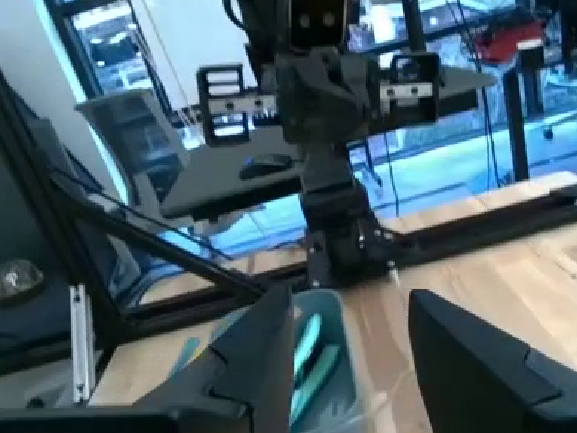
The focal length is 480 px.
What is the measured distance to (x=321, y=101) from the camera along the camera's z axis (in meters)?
0.32

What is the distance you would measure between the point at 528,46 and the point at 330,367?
2.13m

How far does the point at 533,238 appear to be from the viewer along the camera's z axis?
2.119ft

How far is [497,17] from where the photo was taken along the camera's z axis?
2.58 m

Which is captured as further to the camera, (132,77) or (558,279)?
(132,77)

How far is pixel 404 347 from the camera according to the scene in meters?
0.52

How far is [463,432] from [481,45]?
2.81 m

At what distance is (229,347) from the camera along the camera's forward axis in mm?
74

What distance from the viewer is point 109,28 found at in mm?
3414

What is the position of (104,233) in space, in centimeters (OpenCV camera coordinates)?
(-24.5, 2.3, 65.9)

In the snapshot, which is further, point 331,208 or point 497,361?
point 331,208

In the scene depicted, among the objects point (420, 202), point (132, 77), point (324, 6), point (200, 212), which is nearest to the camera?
point (324, 6)

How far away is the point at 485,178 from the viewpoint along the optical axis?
113.97 inches

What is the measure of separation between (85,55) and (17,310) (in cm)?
233.2

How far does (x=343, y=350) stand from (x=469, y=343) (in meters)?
0.47

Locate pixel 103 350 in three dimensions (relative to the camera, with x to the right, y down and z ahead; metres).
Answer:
(-0.269, 0.196, 0.712)

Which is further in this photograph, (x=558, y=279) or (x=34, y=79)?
(x=34, y=79)

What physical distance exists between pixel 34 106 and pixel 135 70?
0.70 meters

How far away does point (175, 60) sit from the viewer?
3.19 metres

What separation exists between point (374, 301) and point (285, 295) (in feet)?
1.79

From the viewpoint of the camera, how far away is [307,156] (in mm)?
639

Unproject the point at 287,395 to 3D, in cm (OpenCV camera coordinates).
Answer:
(0.0, 3.3, 8.9)

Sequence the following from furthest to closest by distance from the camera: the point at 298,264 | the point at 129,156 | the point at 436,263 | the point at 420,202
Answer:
the point at 420,202, the point at 129,156, the point at 298,264, the point at 436,263
